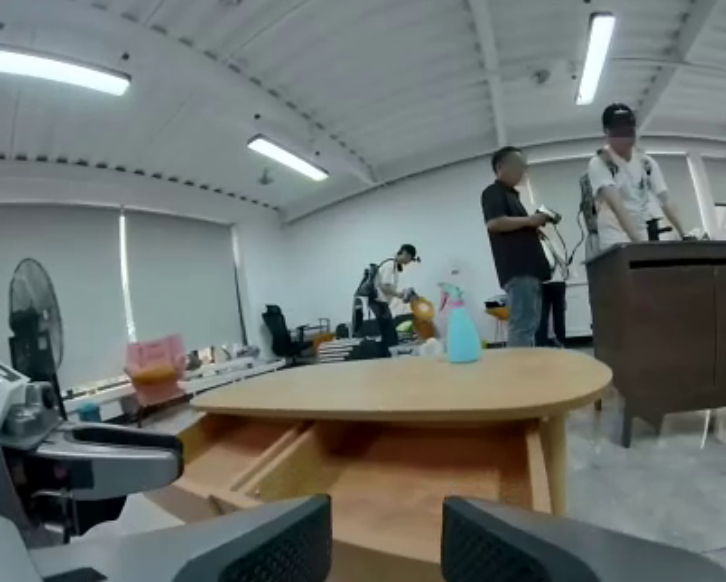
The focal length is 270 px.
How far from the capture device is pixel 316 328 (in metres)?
4.401

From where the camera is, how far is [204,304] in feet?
11.885

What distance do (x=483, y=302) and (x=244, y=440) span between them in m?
3.425

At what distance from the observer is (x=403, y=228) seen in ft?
13.165

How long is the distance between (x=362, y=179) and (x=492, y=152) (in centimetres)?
177.4

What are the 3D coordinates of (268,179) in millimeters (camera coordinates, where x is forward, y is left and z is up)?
(3249, 1122, 1350)

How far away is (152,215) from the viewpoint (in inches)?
125.34

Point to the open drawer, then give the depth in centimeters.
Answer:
[410, 488], 28.6 centimeters

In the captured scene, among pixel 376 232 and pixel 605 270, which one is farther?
pixel 376 232

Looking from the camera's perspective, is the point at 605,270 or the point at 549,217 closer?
the point at 605,270

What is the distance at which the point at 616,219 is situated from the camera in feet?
3.539

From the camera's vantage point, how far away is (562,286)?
236.5 centimetres

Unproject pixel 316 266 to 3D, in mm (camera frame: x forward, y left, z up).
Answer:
(4677, 772, 419)

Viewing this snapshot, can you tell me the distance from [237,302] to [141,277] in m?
1.430

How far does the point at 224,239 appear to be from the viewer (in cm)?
409.1

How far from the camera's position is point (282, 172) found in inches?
149.24

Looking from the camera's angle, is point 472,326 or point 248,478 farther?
point 472,326

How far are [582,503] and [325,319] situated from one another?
166.09 inches
